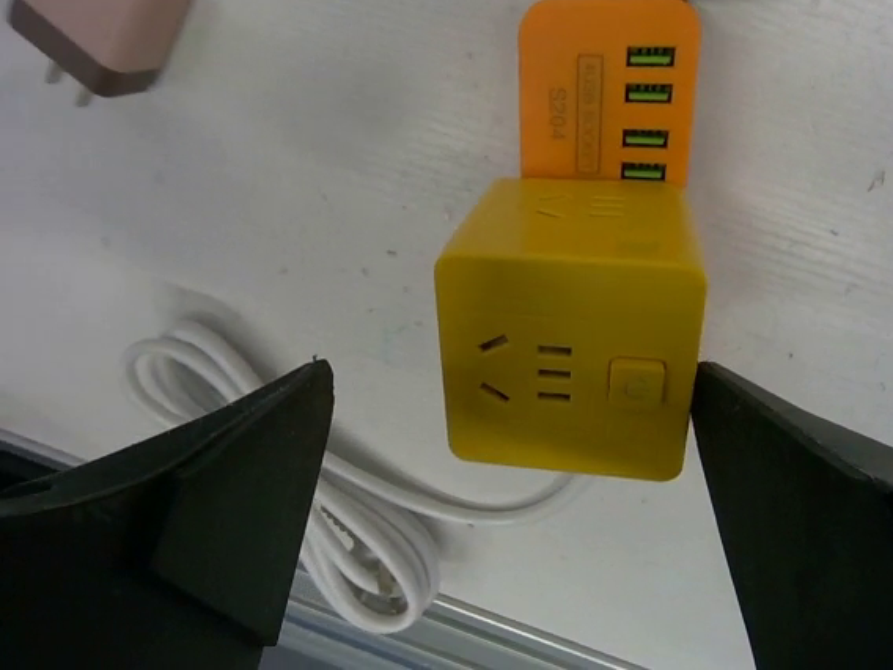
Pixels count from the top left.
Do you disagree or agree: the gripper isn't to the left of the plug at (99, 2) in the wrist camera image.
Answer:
agree
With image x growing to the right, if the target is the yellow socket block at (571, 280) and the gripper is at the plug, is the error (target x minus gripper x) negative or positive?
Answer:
positive
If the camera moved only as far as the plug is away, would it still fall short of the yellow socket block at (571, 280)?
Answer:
no
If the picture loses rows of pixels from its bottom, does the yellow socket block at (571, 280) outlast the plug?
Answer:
no
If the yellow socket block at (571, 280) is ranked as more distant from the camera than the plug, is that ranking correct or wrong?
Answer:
wrong
